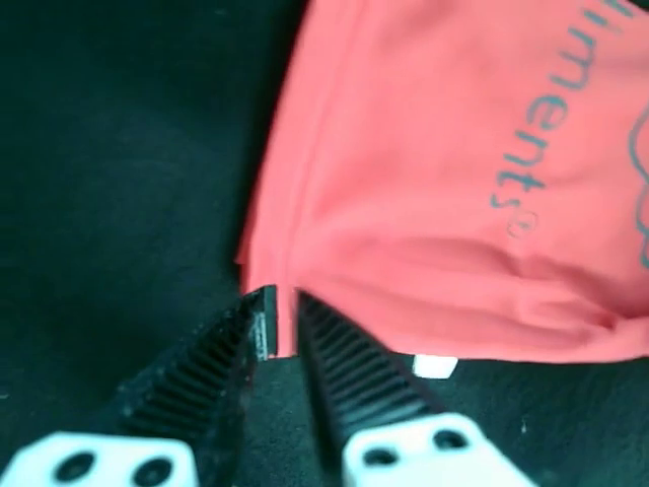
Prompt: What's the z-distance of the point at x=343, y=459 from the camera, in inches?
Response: 2.9 in.

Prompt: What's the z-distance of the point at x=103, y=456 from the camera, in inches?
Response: 2.7 in.

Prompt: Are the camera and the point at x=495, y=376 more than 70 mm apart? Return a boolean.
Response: True

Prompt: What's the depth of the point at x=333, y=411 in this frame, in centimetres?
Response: 8.3 cm.

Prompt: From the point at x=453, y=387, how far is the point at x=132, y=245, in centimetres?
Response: 12.8 cm.

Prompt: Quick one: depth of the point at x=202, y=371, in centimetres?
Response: 9.2 cm.

